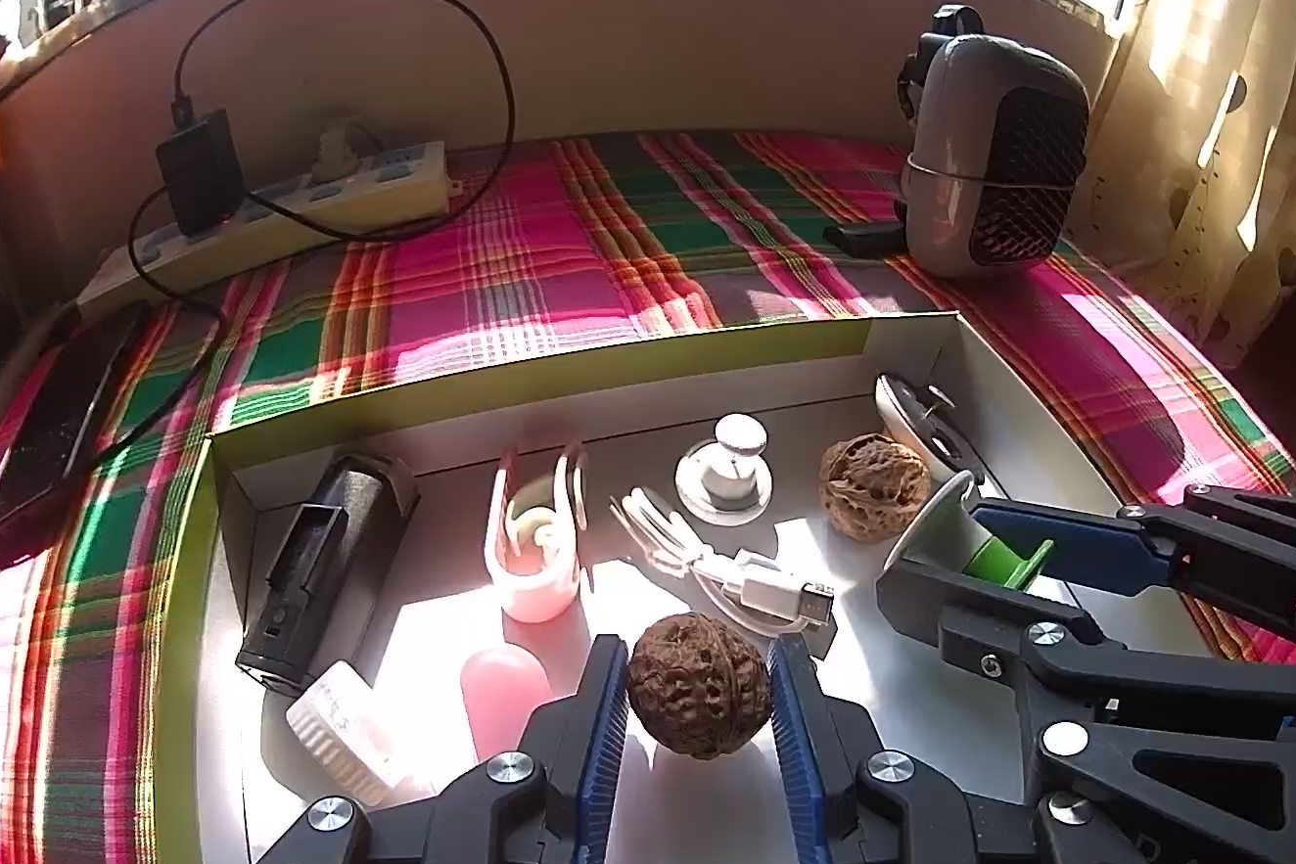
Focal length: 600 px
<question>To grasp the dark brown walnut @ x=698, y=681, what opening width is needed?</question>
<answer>29 mm</answer>
